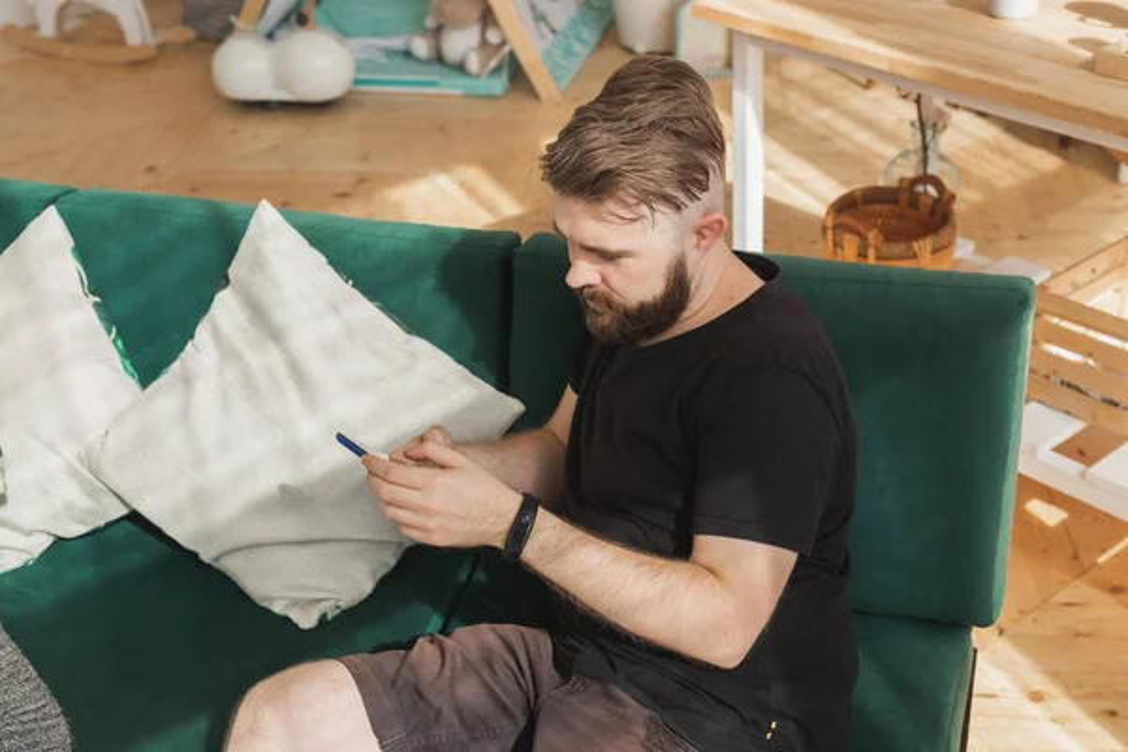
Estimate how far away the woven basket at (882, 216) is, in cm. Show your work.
Endpoints: (823, 222), (956, 222)
Real size ~ 27.6 cm
Size in the image = 956 - 823 = 133 px
Focal length ~ 1460 px
Distance from the camera = focal length * real size / size in the image = 1460 * 27.6 / 133 = 303.0 cm
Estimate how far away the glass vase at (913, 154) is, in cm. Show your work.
Endpoints: (882, 176), (960, 176)
Real size ~ 17.8 cm
Size in the image = 960 - 882 = 78 px
Distance from the camera = focal length * real size / size in the image = 1460 * 17.8 / 78 = 333.2 cm
